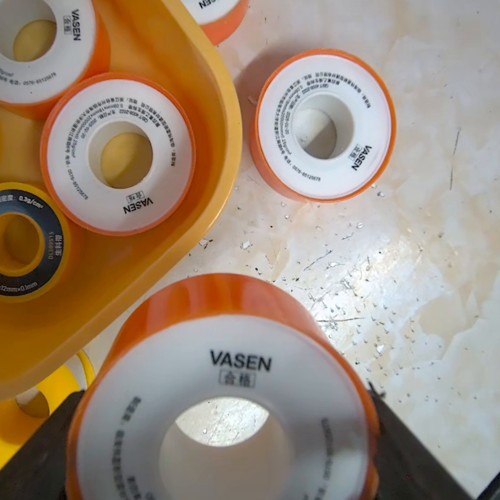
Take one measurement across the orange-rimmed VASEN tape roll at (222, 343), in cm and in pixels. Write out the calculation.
Actual span ≈ 6.1 cm
Edge pixels: (78, 407), (374, 407)
Span in the image = 374 - 78 = 296 px
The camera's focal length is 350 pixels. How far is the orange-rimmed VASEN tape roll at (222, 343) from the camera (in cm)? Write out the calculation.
Depth = focal length · actual span / span in the image = 350 · 6.1 / 296 = 7.2 cm
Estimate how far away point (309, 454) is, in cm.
7.4
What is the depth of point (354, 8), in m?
0.19
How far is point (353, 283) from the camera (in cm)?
19.6
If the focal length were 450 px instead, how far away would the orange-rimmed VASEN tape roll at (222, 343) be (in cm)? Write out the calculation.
Depth = focal length · actual span / span in the image = 450 · 6.1 / 296 = 9.3 cm
